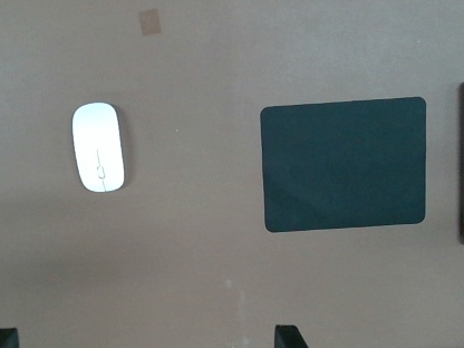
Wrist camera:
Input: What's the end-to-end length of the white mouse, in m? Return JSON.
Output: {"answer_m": 0.114}
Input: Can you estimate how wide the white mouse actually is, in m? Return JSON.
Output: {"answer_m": 0.059}
